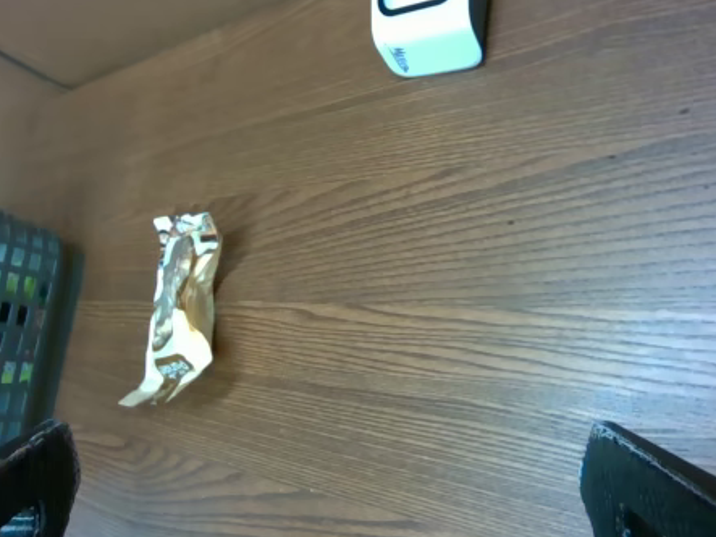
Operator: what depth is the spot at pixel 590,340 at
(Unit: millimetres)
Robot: About 366 millimetres.
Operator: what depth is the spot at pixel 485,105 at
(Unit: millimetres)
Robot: About 450 millimetres.
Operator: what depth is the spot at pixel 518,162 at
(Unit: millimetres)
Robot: About 423 millimetres.
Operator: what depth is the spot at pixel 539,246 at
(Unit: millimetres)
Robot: About 399 millimetres.
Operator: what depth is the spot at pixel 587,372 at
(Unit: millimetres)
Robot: About 362 millimetres.
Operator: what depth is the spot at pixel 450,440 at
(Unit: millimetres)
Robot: About 399 millimetres.
